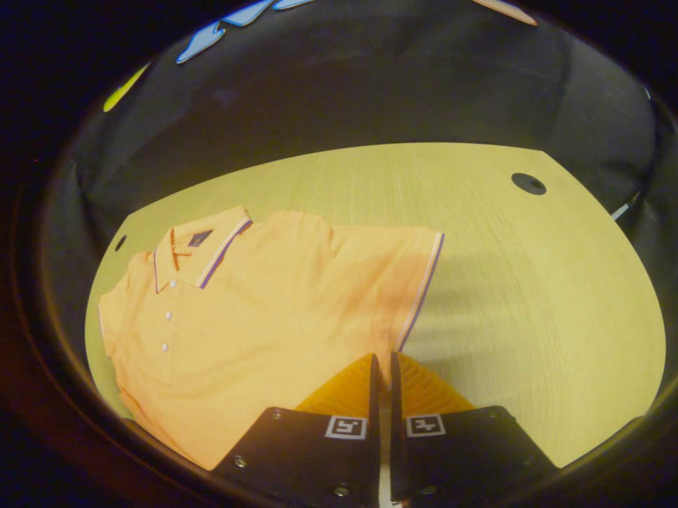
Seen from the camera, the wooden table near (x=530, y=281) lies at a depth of 0.134 m.
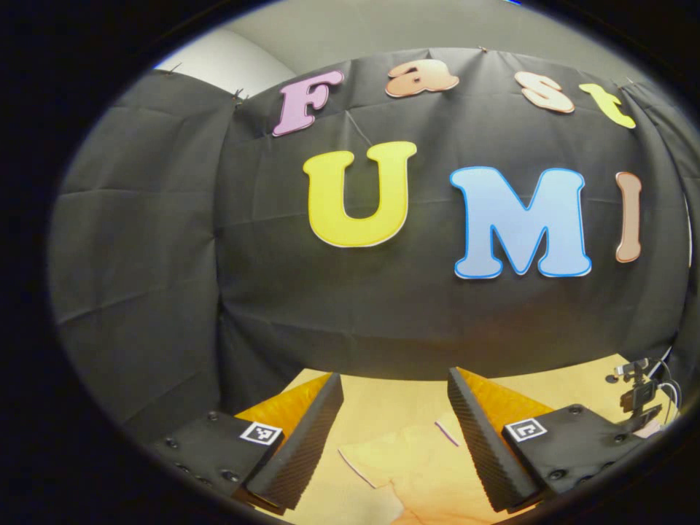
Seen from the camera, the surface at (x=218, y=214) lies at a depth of 0.852 m.
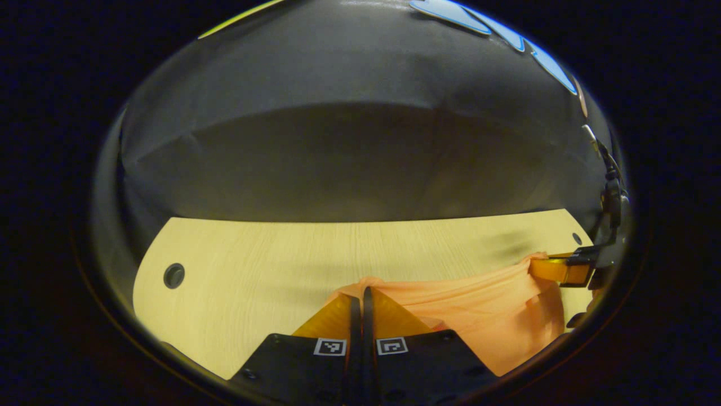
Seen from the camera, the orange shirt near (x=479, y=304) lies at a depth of 0.155 m.
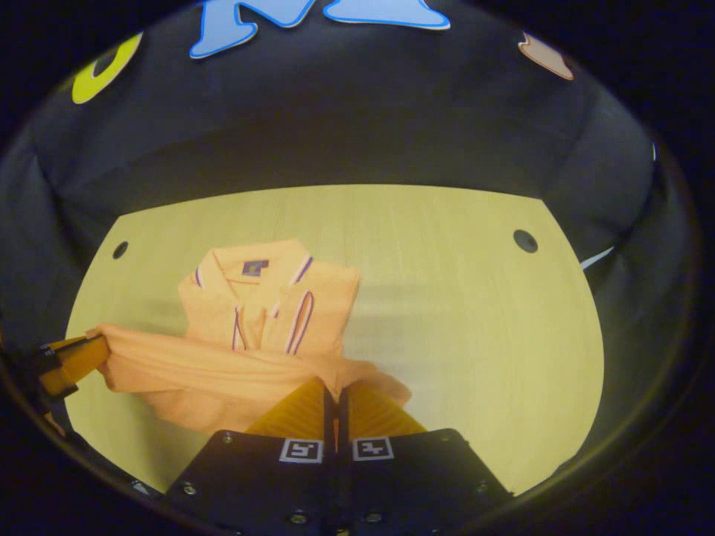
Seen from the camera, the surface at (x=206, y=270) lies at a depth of 0.313 m.
